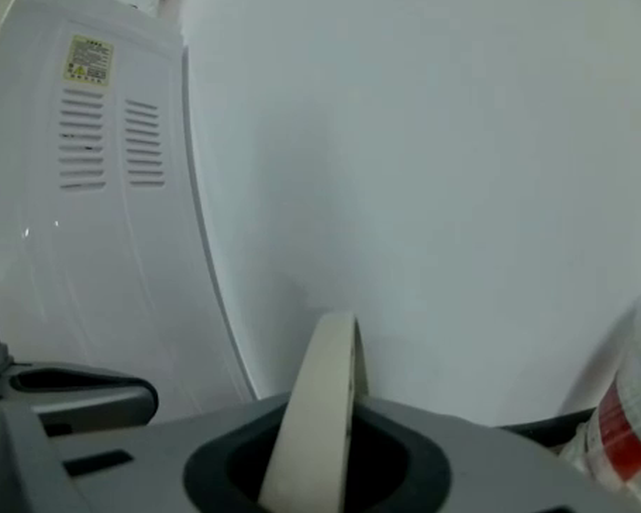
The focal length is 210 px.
The depth of the flat beige handle @ (317, 437) is two inches.
The depth at pixel (157, 145) is nine inches.
Between pixel (292, 358) and pixel (168, 272), the object deeper in the scene is pixel (292, 358).
The picture puts pixel (344, 155) at a depth of nine inches.
Seen from the camera, pixel (512, 362) lies at a depth of eight inches.
In this image, the depth of pixel (288, 131) is roughly ten inches.
Straight-line distance, the flat beige handle @ (317, 437) to pixel (344, 155): ten inches.
